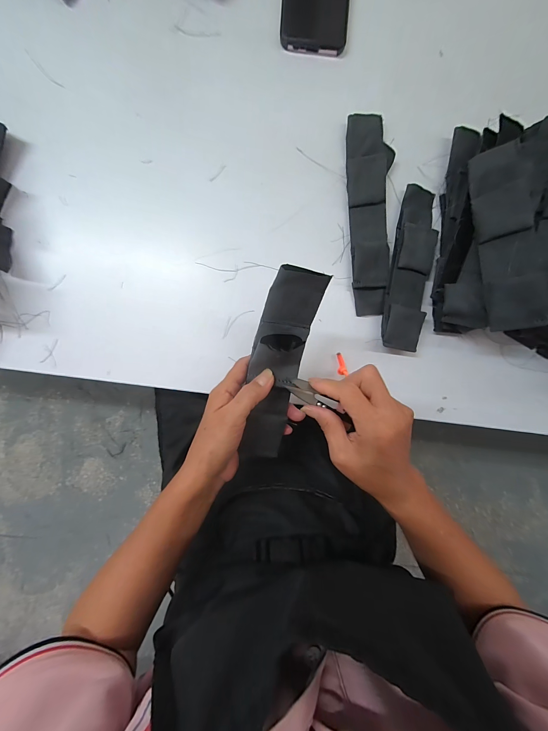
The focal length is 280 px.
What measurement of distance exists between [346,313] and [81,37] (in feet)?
1.478

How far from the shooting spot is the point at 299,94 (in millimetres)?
335

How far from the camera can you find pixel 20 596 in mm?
1330

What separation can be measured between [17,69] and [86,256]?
0.224 meters

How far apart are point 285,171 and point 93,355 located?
13.01 inches

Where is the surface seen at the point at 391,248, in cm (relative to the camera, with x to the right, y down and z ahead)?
(14.6, -14.5, 34.2)

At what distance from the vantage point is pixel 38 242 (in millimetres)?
330

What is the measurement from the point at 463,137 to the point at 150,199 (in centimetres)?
38.2

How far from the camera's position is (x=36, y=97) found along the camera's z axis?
1.057 feet

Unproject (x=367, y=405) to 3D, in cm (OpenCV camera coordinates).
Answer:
(7.2, 3.1, 21.4)

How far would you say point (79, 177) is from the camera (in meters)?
0.326

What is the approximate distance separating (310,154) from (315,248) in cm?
11.2

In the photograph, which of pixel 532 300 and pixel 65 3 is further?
pixel 65 3

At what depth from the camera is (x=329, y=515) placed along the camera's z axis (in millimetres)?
330

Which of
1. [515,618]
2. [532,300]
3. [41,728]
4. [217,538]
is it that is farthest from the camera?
[217,538]

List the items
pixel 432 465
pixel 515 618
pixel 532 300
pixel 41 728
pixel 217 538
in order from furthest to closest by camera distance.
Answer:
pixel 432 465, pixel 217 538, pixel 532 300, pixel 515 618, pixel 41 728

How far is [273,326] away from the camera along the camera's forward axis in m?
0.245

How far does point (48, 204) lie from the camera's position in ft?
1.084

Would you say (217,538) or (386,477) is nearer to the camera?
(386,477)

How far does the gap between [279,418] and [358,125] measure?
0.355 meters

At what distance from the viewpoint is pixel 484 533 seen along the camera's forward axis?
1220mm

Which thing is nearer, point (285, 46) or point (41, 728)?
point (41, 728)

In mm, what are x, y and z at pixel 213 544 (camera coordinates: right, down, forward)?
(-70, 205, 316)
